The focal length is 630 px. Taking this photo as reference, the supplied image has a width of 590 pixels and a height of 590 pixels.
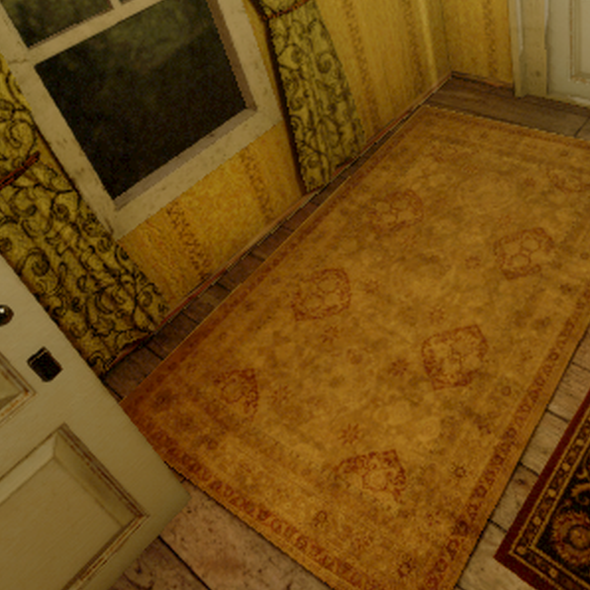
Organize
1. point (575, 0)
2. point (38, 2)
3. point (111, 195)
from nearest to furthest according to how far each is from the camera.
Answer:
1. point (38, 2)
2. point (111, 195)
3. point (575, 0)

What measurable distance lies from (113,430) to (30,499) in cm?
27

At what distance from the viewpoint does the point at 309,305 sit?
126 inches

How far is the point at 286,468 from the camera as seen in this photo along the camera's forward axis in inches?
106

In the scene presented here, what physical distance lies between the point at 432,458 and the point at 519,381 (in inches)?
18.6

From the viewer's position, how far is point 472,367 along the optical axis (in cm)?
270

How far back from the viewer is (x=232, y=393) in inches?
118

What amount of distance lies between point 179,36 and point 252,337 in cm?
144

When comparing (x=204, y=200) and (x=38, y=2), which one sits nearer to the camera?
(x=38, y=2)

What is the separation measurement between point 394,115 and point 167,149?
1621 millimetres

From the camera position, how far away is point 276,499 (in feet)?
8.57

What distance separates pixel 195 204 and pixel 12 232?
87 centimetres

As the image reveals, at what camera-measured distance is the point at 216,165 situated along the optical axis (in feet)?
10.4

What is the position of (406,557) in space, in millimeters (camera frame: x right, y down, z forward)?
(400, 862, 2322)

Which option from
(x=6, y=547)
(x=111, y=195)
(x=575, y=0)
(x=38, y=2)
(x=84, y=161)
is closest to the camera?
(x=6, y=547)

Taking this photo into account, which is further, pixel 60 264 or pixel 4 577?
pixel 60 264

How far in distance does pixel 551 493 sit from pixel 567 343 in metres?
0.64

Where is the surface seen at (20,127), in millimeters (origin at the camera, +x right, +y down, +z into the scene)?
(-968, -622, 2411)

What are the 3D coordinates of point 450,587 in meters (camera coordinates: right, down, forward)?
(0.52, 0.92, 2.22)

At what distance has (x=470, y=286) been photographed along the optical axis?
9.77 feet

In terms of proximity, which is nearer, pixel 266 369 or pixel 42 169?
pixel 42 169

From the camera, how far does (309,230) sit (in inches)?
141

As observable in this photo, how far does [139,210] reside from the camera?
301 cm
